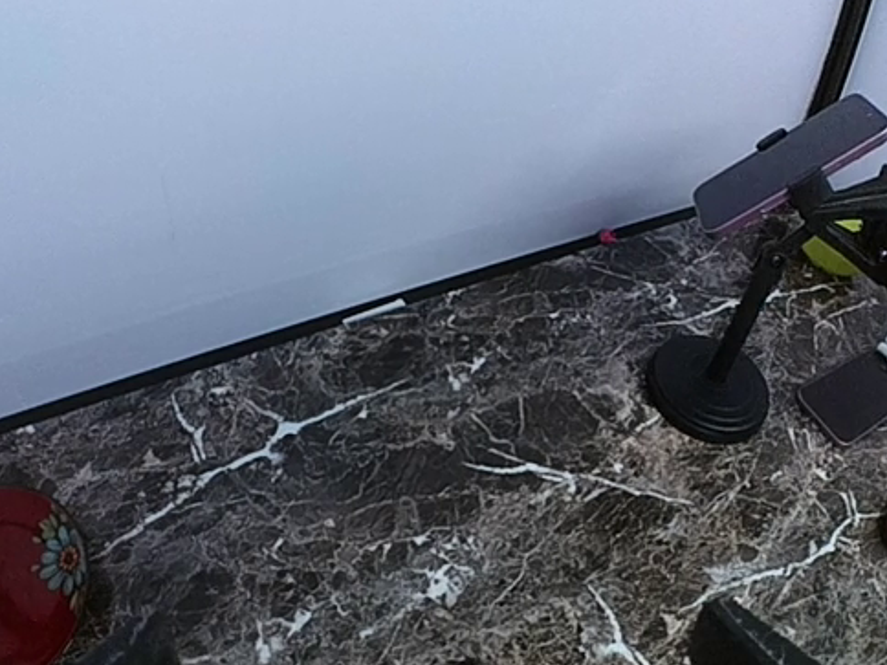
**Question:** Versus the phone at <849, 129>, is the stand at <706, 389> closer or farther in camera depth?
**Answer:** Farther

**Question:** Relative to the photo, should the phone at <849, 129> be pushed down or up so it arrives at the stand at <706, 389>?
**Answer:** Down

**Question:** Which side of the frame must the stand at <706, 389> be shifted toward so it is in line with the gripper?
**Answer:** Left

